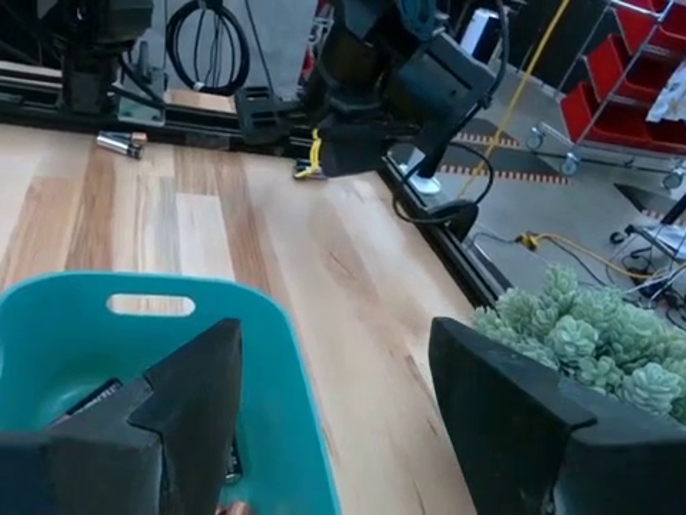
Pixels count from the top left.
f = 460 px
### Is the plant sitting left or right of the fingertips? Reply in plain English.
It's right for the plant.

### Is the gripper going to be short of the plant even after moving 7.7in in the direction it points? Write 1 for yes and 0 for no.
0

